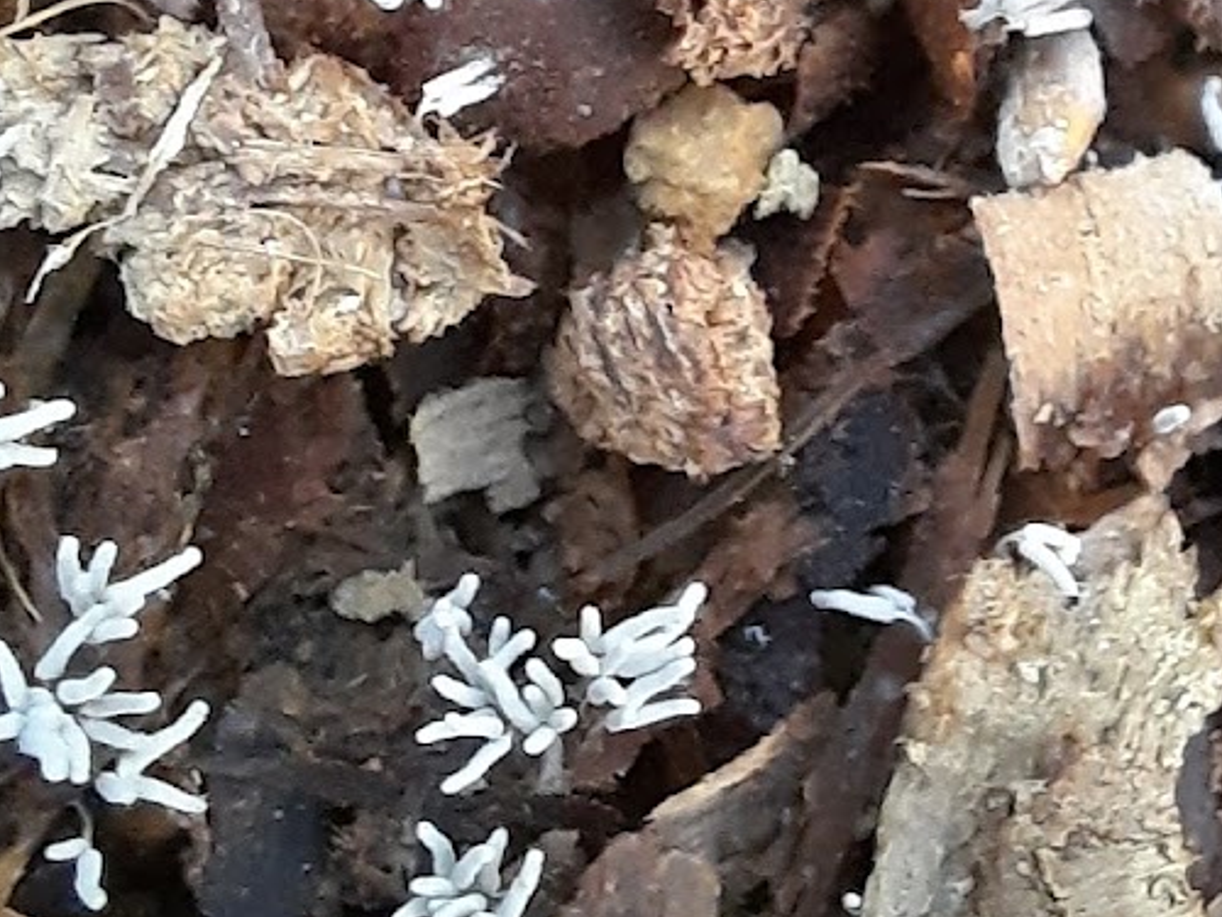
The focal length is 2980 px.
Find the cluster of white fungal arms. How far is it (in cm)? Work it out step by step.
Position in the image: (94, 703)
Endpoints: (94, 908), (103, 541)
Size in pixels = sqrt((103 - 94)^2 + (908 - 541)^2) = 367 px
True size ≈ 1.1 cm
Distance = focal length * true size / size in pixels = 2980 * 1.1 / 367 = 8.9 cm
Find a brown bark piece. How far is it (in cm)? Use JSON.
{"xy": [1044, 798], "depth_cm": 9.5}
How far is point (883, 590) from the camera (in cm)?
9.7
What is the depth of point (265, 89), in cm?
9.2
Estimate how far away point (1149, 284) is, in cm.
9.5
